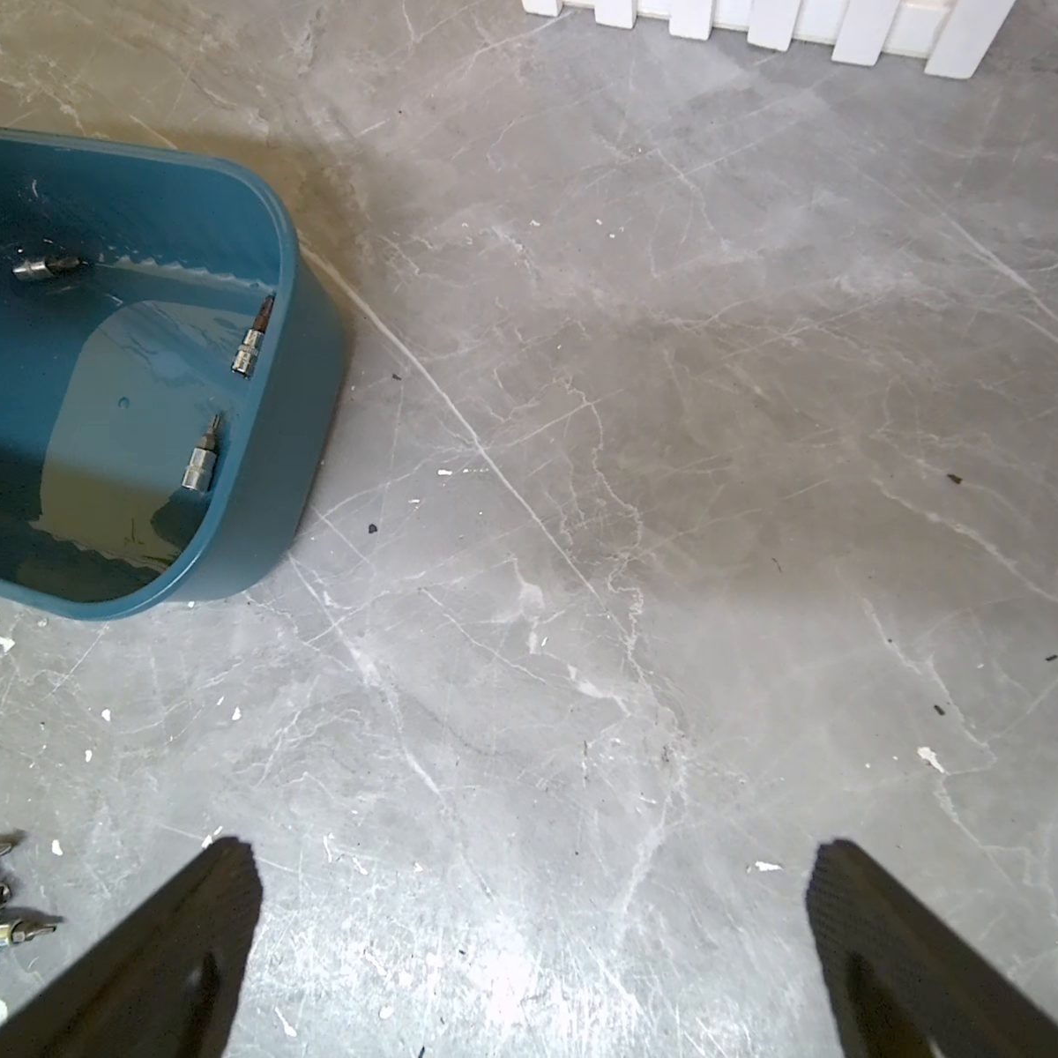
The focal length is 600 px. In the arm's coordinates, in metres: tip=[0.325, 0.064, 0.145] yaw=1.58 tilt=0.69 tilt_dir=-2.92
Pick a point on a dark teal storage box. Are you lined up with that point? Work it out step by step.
Dark teal storage box: at (7, 482)
Where the gripper would land if it went straight down: (584, 750)
Offset right in the image: about -0.286 m
Offset up in the image: about 0.110 m
Image right, in the arm's axes = (cos(yaw), sin(yaw)) = (cos(1.58), sin(1.58)) = (-0.009, 1.000)
Image up, in the arm's axes = (-sin(yaw), cos(yaw)) = (-1.000, -0.009)
Move = offset right * image right + offset up * image up = -0.286 * (-0.009, 1.000) + 0.110 * (-1.000, -0.009) = (-0.107, -0.287) m
New position = tip + move = (0.325, 0.064) + (-0.107, -0.287) = (0.218, -0.223) m
Distance to move = sqrt((-0.107)^2 + (-0.287)^2) = 0.306 m
Lined up (within 0.02 m)? 0.306 >= 0.02, so no
